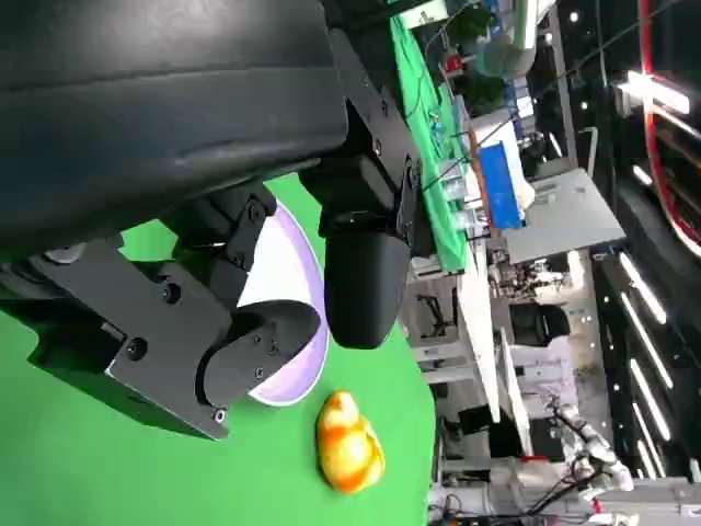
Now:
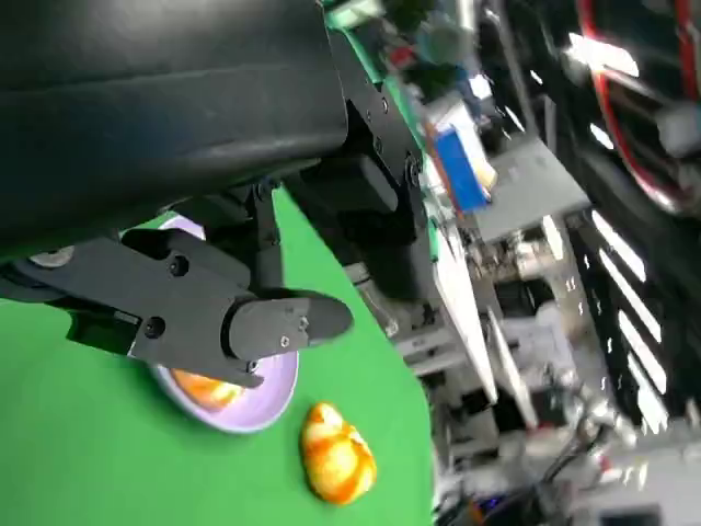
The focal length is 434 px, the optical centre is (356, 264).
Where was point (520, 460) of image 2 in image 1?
[510, 487]
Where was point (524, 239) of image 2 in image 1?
[547, 267]
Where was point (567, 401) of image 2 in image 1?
[567, 437]
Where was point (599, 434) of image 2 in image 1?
[595, 475]
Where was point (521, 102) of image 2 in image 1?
[567, 130]
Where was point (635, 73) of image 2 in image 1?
[686, 113]
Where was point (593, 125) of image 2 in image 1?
[635, 163]
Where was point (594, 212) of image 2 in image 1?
[622, 249]
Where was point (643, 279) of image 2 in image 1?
[662, 327]
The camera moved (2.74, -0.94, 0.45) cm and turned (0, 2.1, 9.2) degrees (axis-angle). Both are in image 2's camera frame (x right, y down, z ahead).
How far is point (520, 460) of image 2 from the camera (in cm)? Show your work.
Same point in image 1: (510, 487)
Lens distortion: small
With the camera's turn undone = (510, 487) rotated by (0, -2.1, -9.2) degrees = (525, 458)
Disparity in x = 525 − 520 = 5 px, too small to triangulate
Depth by eye ≈ 177.8 cm
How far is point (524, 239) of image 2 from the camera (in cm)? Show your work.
Same point in image 1: (547, 267)
Lens distortion: small
With the camera's turn undone = (547, 267) rotated by (0, -2.1, -9.2) degrees = (526, 238)
Disparity in x = 526 − 524 = 2 px, too small to triangulate
Depth by eye ≈ 374.8 cm
